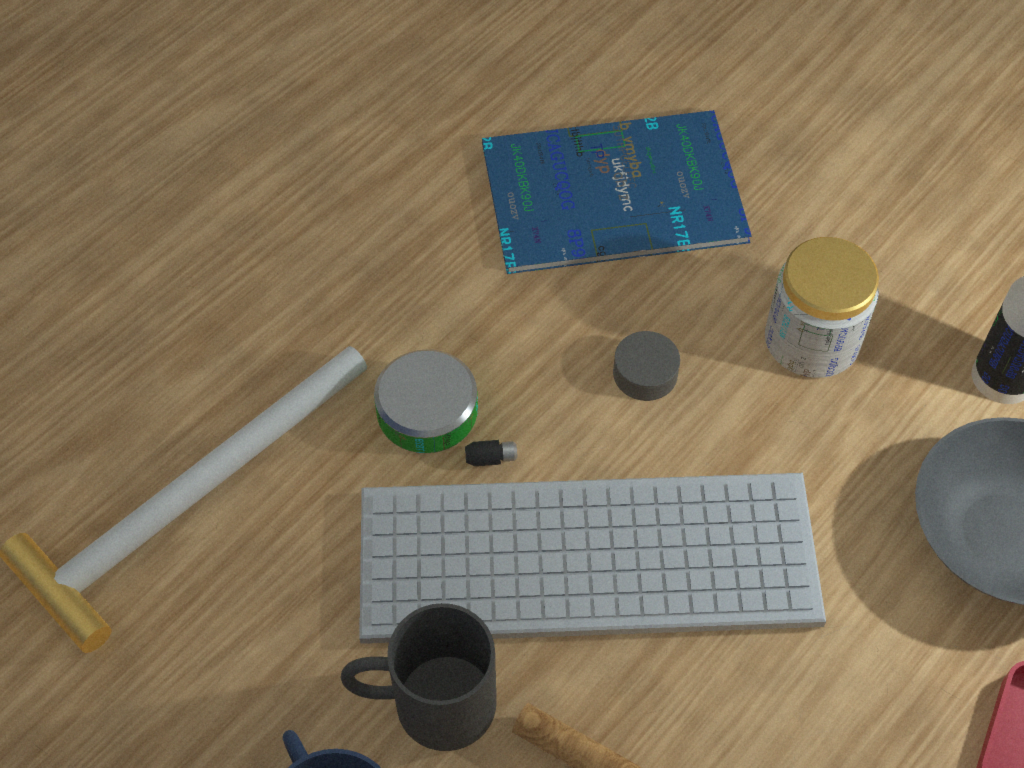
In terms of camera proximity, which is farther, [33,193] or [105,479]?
[33,193]

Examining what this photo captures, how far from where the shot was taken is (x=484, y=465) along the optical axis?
49.27 inches

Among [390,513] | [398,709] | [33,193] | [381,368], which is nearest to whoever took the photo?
[398,709]

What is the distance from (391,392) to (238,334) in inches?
6.46

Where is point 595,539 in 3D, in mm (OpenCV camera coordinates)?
(66, 123, 1206)

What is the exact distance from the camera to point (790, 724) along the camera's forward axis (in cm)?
114.4

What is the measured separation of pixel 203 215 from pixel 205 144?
85 millimetres

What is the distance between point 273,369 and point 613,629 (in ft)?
1.222

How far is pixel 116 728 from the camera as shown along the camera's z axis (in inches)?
44.99

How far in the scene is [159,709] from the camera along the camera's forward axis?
3.775 feet

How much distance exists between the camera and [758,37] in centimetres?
151.3

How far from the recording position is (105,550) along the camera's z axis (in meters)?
1.193

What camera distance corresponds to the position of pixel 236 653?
117.4 cm

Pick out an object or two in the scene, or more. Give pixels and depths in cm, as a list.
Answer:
- jar (822,307): 122.1 cm
- keyboard (593,555): 119.8 cm

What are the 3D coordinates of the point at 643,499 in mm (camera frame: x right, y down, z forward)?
(105, 92, 1224)

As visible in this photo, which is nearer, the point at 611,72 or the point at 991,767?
the point at 991,767

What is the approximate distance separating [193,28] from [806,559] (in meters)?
0.802

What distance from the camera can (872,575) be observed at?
1208 mm
